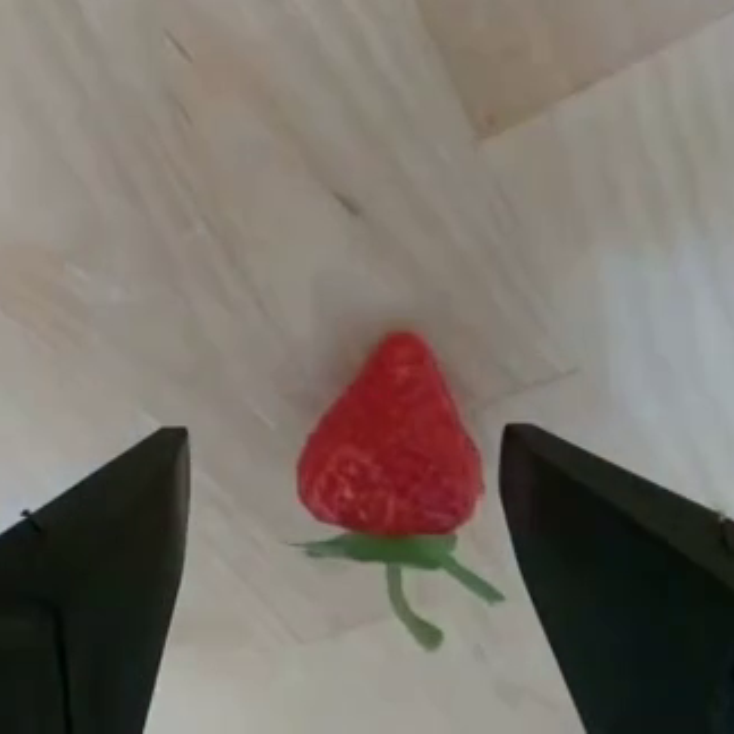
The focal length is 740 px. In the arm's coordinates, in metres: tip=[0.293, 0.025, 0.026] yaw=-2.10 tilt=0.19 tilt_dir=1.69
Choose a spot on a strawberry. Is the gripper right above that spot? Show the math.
Strawberry: pixel (388, 458)
Spot straight below the gripper: (354, 354)
Gap right in the picture ≈ 0.007 m
Gap up in the picture ≈ -0.012 m
Picture right, in the arm's axes = (cos(yaw), sin(yaw)) = (cos(-2.10), sin(-2.10)) = (-0.505, -0.863)
Picture up, in the arm's axes = (-sin(yaw), cos(yaw)) = (0.863, -0.505)
Move = gap right × picture right + gap up × picture up = 0.007 × (-0.505, -0.863) + (-0.012) × (0.863, -0.505) = (-0.014, 0.000) m
Goal = tip + move = (0.293, 0.025) + (-0.014, 0.000) = (0.279, 0.025) m
Length of the move = √((-0.014)² + 0.000²) = 0.014 m
Lined up (within 0.02 m)? 0.014 < 0.02, so yes
